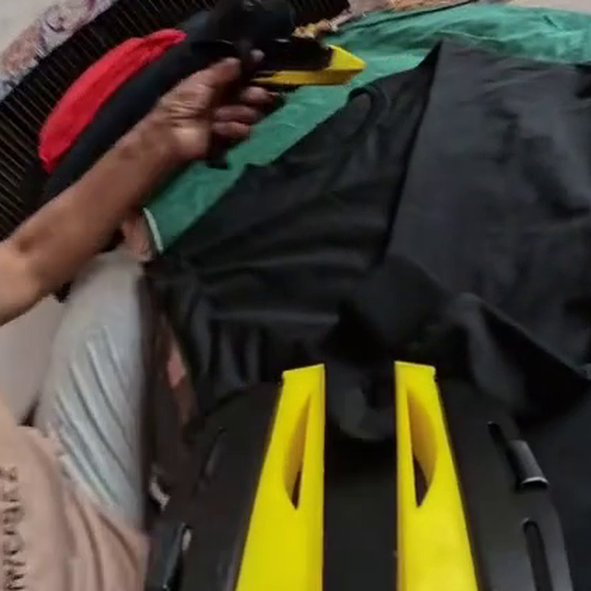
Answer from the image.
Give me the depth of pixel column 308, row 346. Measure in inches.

About 13.6 in.

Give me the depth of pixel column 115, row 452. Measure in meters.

About 0.487 m.

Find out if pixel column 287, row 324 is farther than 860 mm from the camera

No.

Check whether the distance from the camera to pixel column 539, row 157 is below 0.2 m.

No.

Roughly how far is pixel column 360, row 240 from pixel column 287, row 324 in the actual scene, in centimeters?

About 11.8 cm.

